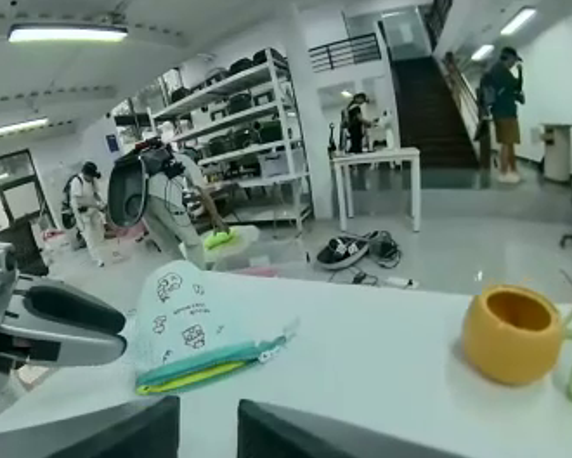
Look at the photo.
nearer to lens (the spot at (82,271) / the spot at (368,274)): spot at (368,274)
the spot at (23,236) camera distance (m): 1.72
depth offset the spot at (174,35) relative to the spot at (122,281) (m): 0.68
